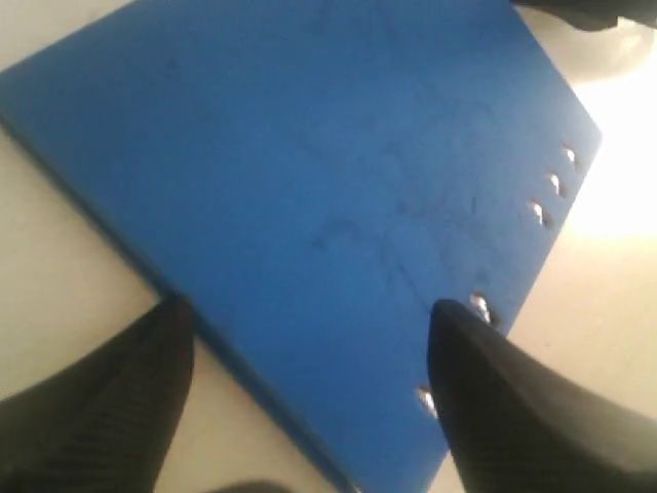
front-most of point (436, 294), point (84, 157) ... point (84, 157)
point (223, 363) range from camera (mm) ... 140
line length point (607, 38) to point (436, 294) (mm) ... 222
measured depth of point (231, 342) (mm) ... 138
distance camera to point (170, 461) (mm) ... 129
depth order point (33, 243) vs point (607, 38) - farther ... point (607, 38)
